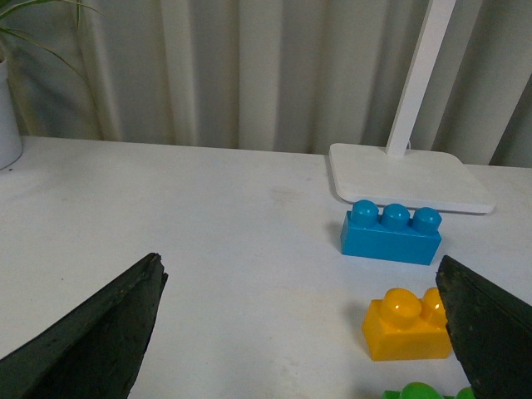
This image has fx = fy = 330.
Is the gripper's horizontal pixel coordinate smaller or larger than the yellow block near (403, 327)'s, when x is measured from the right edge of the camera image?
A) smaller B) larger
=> B
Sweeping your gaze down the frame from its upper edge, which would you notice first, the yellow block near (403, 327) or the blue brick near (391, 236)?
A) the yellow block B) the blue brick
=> B
